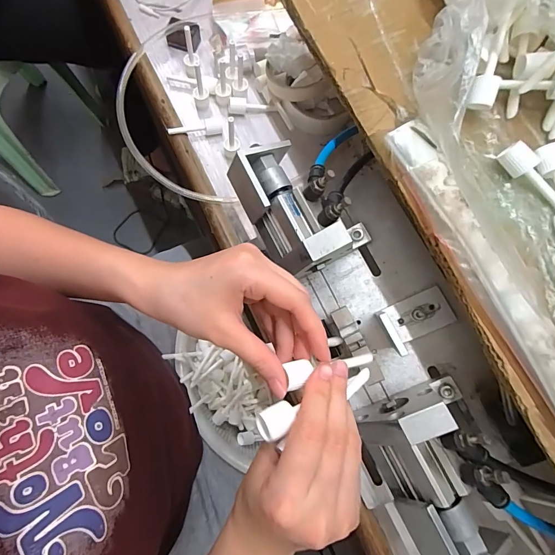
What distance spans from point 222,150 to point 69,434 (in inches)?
13.14

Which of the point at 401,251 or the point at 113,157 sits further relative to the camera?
the point at 113,157

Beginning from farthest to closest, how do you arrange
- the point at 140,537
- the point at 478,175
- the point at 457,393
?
the point at 457,393
the point at 478,175
the point at 140,537

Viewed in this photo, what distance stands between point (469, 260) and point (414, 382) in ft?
0.46

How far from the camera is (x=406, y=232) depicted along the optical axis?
1.177 feet

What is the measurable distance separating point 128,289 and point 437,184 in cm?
23.4

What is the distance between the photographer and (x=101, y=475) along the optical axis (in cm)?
21.4

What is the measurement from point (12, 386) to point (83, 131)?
123.8 centimetres

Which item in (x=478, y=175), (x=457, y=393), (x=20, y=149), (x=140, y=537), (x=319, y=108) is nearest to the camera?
(x=140, y=537)

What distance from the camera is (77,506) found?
195 millimetres

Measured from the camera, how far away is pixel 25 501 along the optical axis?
0.18 m

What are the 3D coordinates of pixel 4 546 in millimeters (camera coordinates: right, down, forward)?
(-131, 128, 161)

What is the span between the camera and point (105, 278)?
0.25 meters

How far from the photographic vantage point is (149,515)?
266 millimetres

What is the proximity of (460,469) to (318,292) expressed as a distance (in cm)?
17.9

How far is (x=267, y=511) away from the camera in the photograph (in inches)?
7.94

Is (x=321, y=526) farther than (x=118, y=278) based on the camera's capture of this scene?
No

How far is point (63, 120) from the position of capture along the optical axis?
1.16m

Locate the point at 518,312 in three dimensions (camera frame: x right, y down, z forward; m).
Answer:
(0.156, 0.022, 0.254)

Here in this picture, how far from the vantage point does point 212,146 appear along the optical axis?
1.402ft

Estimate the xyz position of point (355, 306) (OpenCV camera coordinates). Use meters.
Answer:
(0.073, 0.028, 0.361)

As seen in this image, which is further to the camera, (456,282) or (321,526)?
(456,282)

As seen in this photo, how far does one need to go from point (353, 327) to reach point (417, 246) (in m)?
0.10
